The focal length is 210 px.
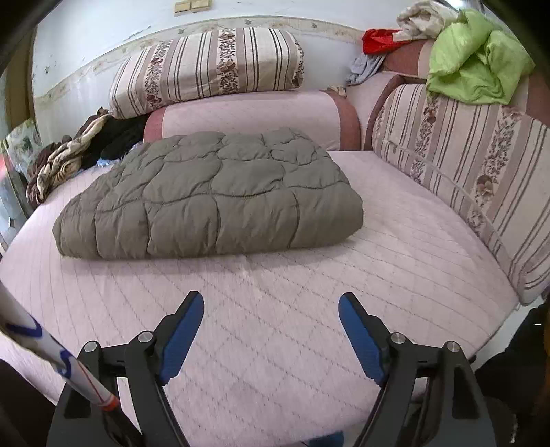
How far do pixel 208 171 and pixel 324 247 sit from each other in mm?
204

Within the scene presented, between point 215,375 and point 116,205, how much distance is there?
0.252 meters

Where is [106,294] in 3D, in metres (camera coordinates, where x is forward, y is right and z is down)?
(0.225, -0.237, 0.083)

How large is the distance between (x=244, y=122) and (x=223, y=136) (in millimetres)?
241

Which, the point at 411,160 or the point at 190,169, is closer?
the point at 190,169

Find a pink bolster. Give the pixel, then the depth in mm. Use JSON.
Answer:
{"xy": [254, 113], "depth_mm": 618}

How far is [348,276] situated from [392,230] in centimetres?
14.9

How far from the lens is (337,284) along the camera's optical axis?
25.6 cm

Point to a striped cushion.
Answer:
(481,179)

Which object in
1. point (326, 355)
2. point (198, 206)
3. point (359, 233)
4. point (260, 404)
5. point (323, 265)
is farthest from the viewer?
point (359, 233)

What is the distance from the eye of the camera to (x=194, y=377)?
0.533ft

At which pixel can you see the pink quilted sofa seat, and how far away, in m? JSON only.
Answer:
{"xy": [275, 327], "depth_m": 0.212}

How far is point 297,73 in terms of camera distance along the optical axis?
580mm

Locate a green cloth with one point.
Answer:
(478, 58)

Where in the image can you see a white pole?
(52, 347)

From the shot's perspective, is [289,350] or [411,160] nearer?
[289,350]

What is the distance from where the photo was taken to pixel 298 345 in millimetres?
196

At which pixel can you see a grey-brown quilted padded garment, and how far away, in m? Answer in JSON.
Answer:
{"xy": [210, 196], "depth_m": 0.252}

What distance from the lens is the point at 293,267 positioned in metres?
0.281

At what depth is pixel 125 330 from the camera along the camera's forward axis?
0.189 metres

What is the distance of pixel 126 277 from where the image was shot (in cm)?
25.5

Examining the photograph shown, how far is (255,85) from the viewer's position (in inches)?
24.03

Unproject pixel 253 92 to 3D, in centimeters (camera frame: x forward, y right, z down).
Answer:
(64.0, -6.8, -53.0)
